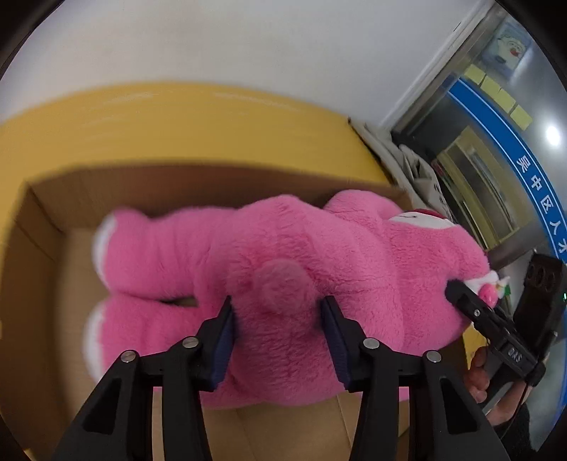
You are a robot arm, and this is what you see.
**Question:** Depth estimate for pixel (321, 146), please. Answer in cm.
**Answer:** 42.0 cm

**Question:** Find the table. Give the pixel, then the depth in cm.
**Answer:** (198, 124), 30.6 cm

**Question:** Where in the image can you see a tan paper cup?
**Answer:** No tan paper cup in view, so I can't say.

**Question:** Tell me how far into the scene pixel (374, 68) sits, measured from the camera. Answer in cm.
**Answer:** 47.4 cm

